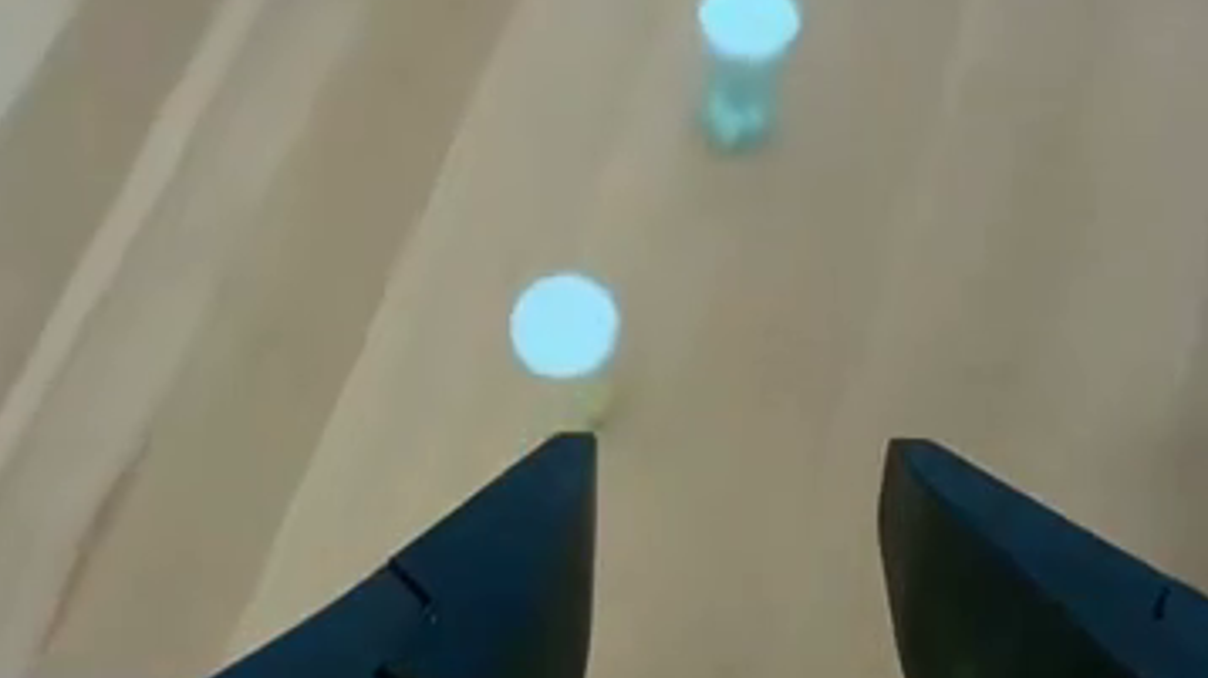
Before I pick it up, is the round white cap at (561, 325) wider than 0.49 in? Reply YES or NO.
YES
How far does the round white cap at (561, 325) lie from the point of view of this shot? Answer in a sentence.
The estimated depth of the round white cap at (561, 325) from the camera is 10.4 in.
